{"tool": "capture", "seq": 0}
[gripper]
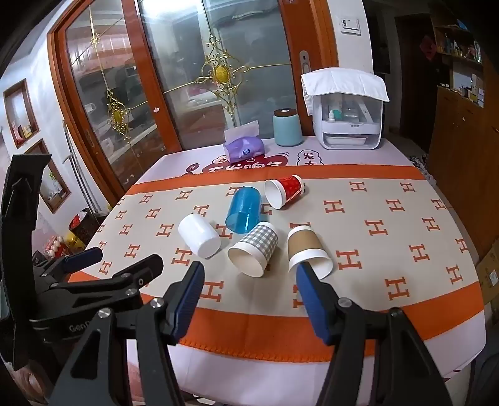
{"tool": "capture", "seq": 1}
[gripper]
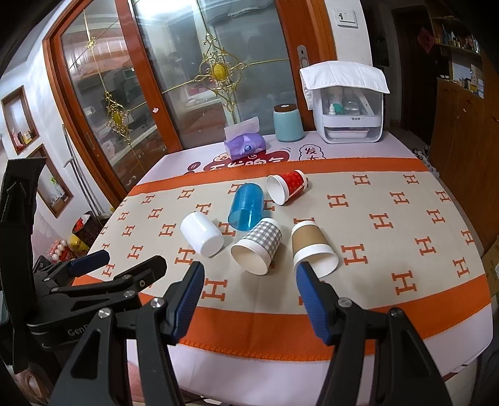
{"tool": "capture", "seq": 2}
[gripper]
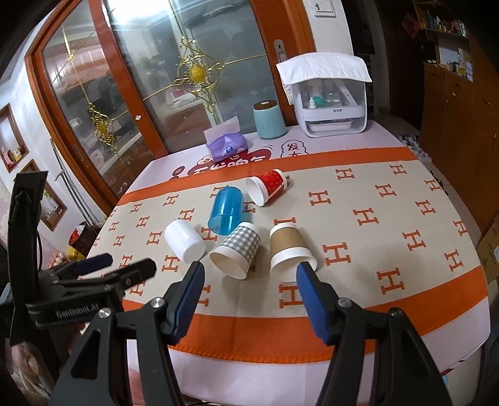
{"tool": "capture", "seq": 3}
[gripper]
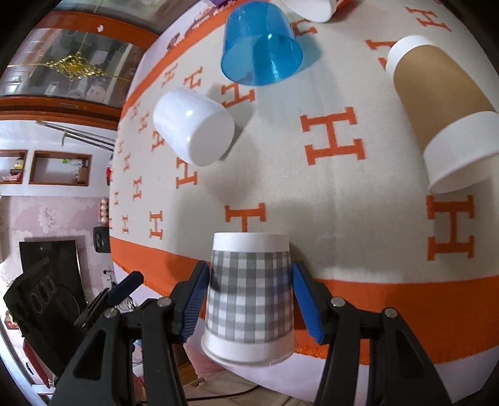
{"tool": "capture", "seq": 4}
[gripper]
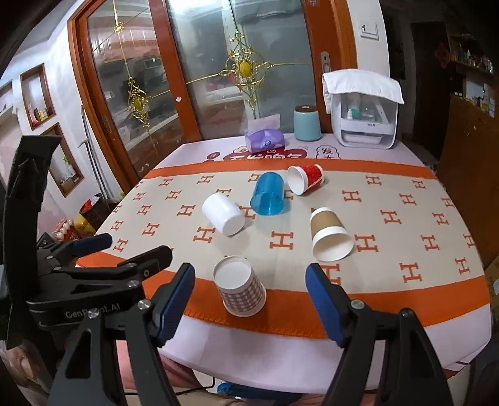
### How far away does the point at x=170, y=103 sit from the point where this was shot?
88.4cm

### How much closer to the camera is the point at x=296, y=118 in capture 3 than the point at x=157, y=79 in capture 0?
50.6cm

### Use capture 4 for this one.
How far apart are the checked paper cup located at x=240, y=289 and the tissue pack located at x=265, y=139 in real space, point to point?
57.7cm

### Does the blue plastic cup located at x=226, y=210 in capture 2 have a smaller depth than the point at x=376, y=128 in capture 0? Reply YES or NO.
YES

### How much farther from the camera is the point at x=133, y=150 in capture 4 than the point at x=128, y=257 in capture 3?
87.0cm

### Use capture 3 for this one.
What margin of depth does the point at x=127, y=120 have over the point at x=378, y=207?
31.0cm

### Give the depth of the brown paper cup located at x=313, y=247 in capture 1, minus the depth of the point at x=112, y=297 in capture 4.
19.2cm

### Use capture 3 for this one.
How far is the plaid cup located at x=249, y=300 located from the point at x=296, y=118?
13.9cm

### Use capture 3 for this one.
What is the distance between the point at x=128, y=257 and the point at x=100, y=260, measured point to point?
140.2cm

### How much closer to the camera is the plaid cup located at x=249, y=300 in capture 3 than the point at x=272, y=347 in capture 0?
13.4cm

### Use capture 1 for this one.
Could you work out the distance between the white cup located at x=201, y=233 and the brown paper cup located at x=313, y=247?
21.0cm

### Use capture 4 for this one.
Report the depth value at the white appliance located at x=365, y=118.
53.2cm

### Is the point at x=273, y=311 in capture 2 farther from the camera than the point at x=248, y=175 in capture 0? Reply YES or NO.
NO

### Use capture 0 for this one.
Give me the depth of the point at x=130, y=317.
6.8cm

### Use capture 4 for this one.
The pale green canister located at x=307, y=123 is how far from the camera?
65.3cm

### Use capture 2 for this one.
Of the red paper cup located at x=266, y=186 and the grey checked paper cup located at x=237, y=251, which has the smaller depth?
the grey checked paper cup

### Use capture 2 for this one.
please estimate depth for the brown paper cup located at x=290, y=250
27.3cm

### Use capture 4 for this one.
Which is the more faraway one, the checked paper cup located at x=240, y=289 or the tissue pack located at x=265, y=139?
the tissue pack

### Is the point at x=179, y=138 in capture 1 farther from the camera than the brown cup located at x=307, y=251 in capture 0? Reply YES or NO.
YES

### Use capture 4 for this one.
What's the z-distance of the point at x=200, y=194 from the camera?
54.8cm

